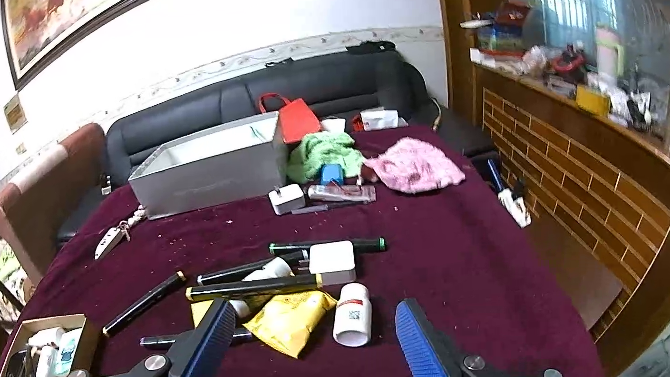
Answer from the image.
[request] Seen from the camera, does the white bottle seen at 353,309 have to move closer or farther to get over to the grey box seen at 234,161? Answer in JSON.
[reply] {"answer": "farther"}
[request] Moving the grey box seen at 234,161 horizontally to reach the white bottle: right or left? Answer in JSON.
[reply] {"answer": "right"}
[request] Tell me the move, in the camera's own directions (left/right, up/down, forward/back), that brings the white charger seen at 286,199 to where the grey box seen at 234,161 is. I need it in millimetres. Positive means right and up and forward. Answer in JSON.
[reply] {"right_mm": -89, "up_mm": 66, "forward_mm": 13}
[request] What displacement of the white bottle seen at 353,309, in camera-frame left/right, up/down and forward/back, would make it coincide with the yellow packet seen at 286,320? I need it in millimetres. Count right and up and forward as positive. Answer in JSON.
[reply] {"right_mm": -62, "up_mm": -15, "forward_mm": 14}
[request] Is the 20 mm opening of the gripper wide enough for the white bottle? Answer in JSON.
[reply] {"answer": false}
